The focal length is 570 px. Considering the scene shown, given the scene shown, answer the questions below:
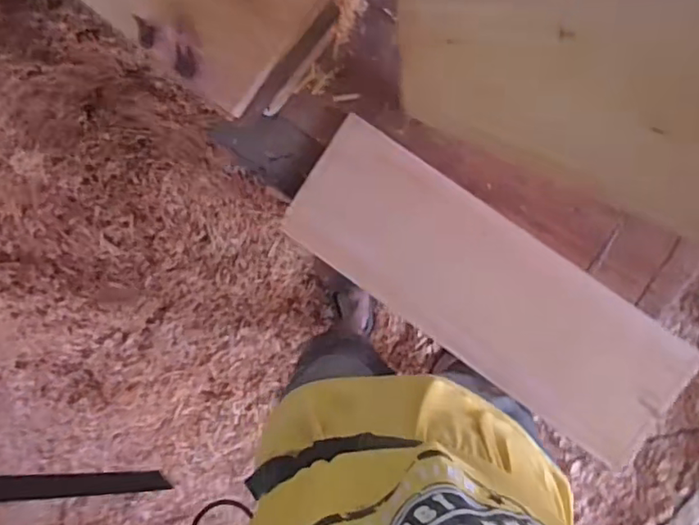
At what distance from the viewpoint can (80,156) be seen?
55.25 inches

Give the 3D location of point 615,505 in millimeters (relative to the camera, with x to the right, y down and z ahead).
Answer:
(666, 610, 1396)

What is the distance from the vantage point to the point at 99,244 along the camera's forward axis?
1.471 m

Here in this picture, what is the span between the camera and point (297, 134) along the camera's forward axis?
2.707 ft

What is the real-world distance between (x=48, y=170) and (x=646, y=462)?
158.3 cm

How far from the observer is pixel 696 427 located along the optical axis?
4.413ft

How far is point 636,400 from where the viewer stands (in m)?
0.722

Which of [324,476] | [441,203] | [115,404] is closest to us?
[324,476]

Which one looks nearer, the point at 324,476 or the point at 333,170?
the point at 324,476

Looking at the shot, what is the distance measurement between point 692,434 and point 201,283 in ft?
4.217

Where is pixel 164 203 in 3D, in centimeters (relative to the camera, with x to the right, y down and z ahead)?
(-45.9, -14.6, 146.4)

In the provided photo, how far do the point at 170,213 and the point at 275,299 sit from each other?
13.35 inches

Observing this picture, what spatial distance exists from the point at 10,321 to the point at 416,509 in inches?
54.28

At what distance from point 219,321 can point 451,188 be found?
0.934 meters

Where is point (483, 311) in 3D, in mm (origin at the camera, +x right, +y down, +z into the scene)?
(182, 66, 765)

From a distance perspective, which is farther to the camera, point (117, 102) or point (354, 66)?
point (117, 102)

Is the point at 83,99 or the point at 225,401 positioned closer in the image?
the point at 83,99

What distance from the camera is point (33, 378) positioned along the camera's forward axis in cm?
159.0

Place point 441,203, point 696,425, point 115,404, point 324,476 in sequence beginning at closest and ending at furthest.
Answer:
point 324,476 < point 441,203 < point 696,425 < point 115,404

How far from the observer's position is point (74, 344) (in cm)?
151.8

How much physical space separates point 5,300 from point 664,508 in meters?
1.648

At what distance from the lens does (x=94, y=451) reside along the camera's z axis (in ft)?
5.322

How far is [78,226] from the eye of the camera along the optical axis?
1432 mm
